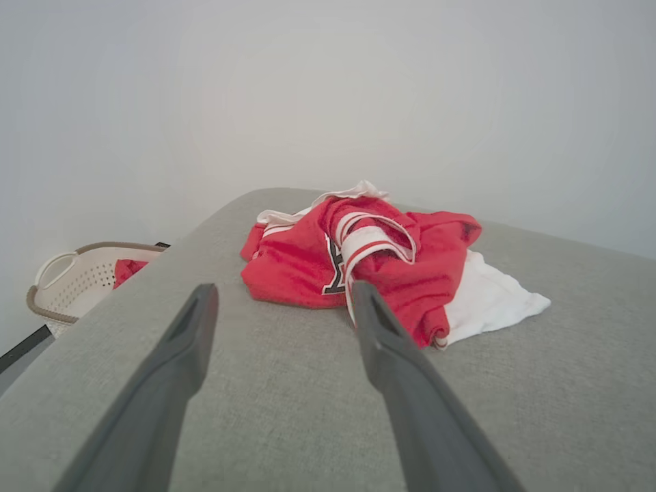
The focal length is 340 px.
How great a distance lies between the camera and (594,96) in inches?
19.85

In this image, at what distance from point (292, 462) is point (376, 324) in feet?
0.523

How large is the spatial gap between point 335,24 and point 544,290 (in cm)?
46.0

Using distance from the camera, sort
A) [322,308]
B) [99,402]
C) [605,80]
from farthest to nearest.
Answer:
[605,80] → [322,308] → [99,402]

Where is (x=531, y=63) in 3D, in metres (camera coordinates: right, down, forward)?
(0.290, -0.262, 0.496)

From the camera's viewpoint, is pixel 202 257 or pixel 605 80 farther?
pixel 605 80

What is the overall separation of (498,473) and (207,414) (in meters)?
0.203

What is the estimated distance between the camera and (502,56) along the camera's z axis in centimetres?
49.7

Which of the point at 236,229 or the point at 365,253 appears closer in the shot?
the point at 365,253

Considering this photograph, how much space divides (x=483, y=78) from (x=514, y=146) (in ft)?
0.393

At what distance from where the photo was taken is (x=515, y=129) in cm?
54.6

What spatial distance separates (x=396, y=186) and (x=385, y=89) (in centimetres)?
17.1

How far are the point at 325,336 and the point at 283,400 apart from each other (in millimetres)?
61

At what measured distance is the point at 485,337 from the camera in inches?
10.84

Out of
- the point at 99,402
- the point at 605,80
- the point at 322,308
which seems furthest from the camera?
the point at 605,80

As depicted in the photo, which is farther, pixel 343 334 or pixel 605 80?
pixel 605 80

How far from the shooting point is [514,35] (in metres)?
0.482

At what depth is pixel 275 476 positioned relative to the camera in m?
0.191

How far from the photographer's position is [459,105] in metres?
0.540

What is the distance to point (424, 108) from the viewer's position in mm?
551

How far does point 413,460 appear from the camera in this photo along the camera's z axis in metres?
0.065

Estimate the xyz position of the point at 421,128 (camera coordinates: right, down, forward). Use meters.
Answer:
(0.153, -0.194, 0.570)

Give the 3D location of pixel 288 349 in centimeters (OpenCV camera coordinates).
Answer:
(-3.1, 7.9, 25.6)
